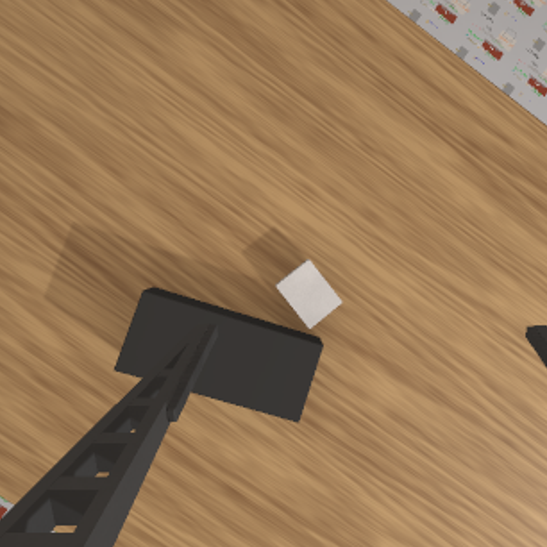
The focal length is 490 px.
Query: How far are the fingers' ends from the block at <308, 294>?
Result: Approximately 24.1 centimetres.
Query: Relative to the gripper, where exactly is the box at <236, 356>: left/right, above/below, ahead/behind?
Result: I'd say 9.1 centimetres to the left, 12.6 centimetres down and 18.0 centimetres forward.
Query: Relative to my gripper, is the point at <235, 218> on the left or the right?
Result: left
